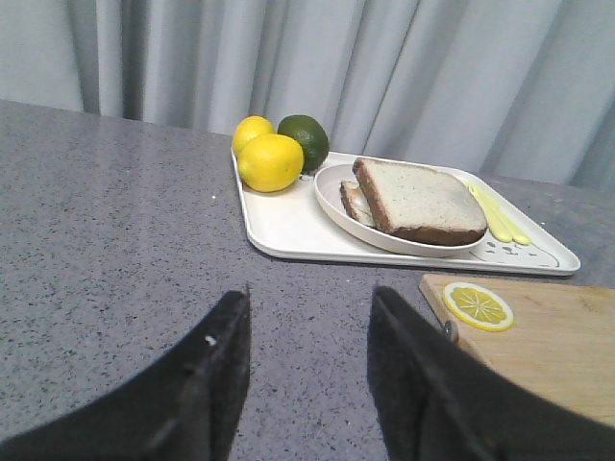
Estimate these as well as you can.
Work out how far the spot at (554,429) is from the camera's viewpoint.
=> 0.062 meters.
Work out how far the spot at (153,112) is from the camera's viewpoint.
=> 0.652 meters.
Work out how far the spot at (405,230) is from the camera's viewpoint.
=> 0.457 meters.
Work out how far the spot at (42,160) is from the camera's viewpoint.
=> 0.497 meters.
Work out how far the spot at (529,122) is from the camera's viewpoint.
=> 0.784 meters.
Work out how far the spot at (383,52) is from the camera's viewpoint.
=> 0.654 meters.
